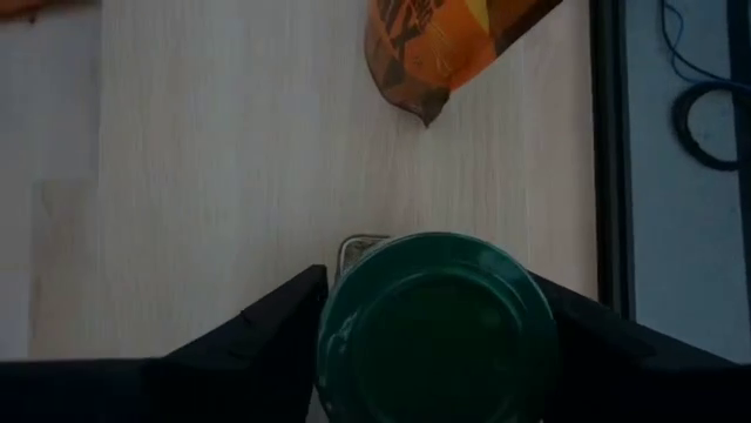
From the fingertips, the distance to the round green-lidded spice jar at pixel 437,329 comes to 39 millimetres.
